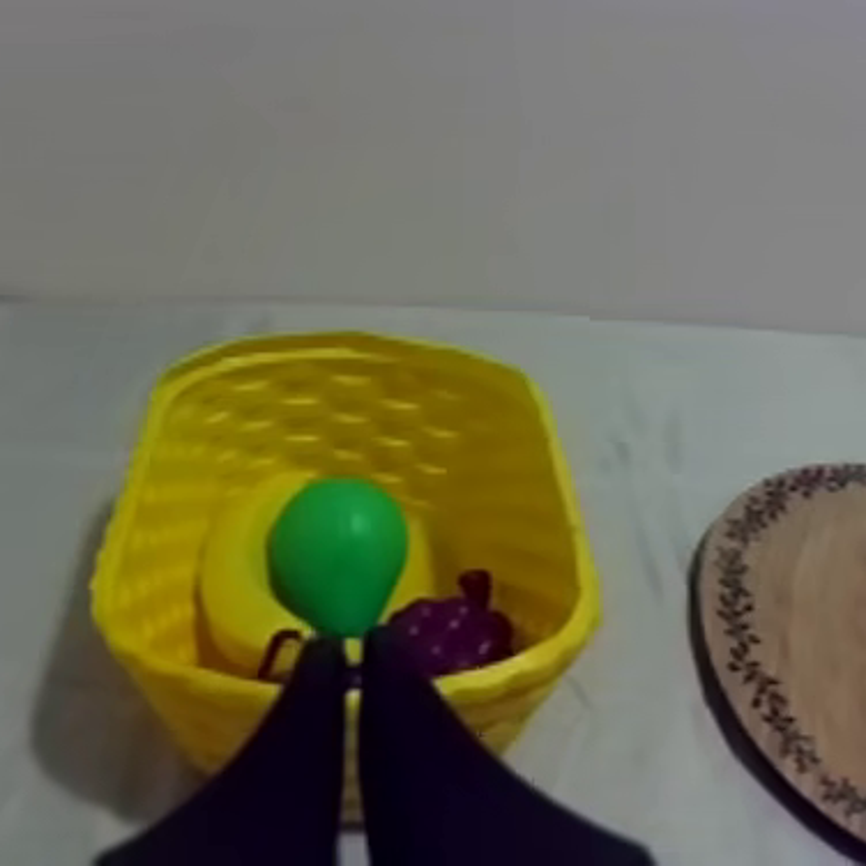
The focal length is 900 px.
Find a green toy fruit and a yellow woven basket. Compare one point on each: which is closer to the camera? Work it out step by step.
Green toy fruit: at (339, 530), depth ≈ 40.6 cm
Yellow woven basket: at (404, 413), depth ≈ 46.5 cm
Comparison: 40.6 < 46.5
Answer: green toy fruit
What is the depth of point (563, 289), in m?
0.70
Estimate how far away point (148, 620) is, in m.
0.35
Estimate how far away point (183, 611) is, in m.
0.40
